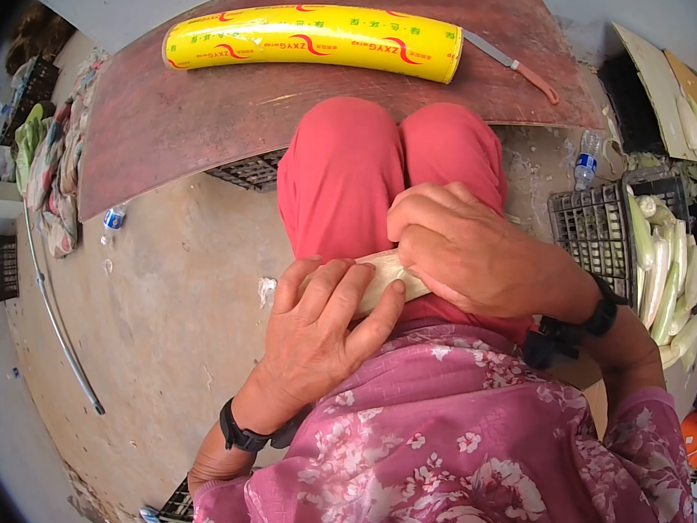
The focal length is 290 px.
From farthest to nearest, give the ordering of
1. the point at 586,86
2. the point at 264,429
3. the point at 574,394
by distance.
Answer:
the point at 586,86, the point at 264,429, the point at 574,394

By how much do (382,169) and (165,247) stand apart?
0.69 metres

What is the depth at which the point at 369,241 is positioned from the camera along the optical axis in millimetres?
264

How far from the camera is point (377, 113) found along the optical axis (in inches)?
8.91

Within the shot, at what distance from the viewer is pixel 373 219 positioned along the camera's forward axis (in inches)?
10.08

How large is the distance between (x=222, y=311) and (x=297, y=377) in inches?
20.85

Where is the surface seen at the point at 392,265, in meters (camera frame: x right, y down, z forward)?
(0.036, 0.004, 0.232)

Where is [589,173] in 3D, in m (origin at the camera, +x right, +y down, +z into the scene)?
(0.657, -0.252, 0.551)

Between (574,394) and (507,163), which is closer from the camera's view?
(574,394)

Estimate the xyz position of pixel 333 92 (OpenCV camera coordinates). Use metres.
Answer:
(-0.025, -0.227, 0.336)

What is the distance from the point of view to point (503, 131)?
0.59m

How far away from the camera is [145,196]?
66.0 cm

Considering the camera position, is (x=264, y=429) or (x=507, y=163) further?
(x=507, y=163)

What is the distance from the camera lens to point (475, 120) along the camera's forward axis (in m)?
0.24

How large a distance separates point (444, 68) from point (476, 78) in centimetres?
9.8

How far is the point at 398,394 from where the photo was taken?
0.21m

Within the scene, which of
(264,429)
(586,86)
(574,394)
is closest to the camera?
(574,394)

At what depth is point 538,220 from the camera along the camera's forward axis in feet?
1.98

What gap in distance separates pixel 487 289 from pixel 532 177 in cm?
61.9

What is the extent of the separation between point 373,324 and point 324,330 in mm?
35

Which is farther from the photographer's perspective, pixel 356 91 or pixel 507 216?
pixel 507 216

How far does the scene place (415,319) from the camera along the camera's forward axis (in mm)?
290

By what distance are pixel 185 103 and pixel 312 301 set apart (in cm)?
38.8
